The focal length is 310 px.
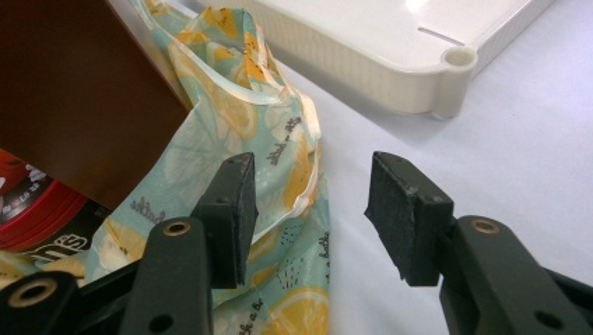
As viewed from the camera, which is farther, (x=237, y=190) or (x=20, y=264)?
(x=20, y=264)

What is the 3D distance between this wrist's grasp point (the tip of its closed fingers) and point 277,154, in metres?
0.027

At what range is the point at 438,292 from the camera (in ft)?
0.432

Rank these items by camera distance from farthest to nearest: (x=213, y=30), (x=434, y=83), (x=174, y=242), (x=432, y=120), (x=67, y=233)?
(x=213, y=30) > (x=432, y=120) > (x=434, y=83) > (x=67, y=233) > (x=174, y=242)

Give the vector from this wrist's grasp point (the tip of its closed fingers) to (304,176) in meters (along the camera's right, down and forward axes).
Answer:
(-0.005, -0.002, 0.019)

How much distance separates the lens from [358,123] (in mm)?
191

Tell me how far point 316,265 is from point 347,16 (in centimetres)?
20.2

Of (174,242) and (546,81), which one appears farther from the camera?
(546,81)

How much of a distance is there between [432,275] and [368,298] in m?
0.066

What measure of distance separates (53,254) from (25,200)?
3.3cm

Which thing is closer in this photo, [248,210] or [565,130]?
[248,210]

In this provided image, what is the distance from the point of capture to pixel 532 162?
15.1 centimetres

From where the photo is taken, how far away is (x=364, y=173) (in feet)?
0.562

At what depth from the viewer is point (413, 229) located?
0.248 feet

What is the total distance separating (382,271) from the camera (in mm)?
141

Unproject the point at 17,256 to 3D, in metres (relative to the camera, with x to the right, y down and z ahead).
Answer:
(-0.129, 0.041, 0.140)

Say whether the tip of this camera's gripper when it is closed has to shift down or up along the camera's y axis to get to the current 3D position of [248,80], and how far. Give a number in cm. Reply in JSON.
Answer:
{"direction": "up", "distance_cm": 5.7}

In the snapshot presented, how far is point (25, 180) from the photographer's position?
125 millimetres

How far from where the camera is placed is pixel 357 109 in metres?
0.198

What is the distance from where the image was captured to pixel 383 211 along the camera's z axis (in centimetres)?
9.4

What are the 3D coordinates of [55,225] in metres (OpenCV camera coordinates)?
(-0.101, 0.025, 0.127)

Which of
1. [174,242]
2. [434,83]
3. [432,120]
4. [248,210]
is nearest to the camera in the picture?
[174,242]

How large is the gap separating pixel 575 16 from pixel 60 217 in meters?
0.305

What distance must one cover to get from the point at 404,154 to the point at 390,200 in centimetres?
9.2

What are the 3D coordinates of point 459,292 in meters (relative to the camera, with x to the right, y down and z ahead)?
(0.037, 0.028, 0.068)

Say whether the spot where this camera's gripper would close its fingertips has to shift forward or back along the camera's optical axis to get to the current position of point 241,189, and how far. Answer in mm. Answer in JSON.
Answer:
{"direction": "back", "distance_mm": 33}

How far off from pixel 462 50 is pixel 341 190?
0.302ft
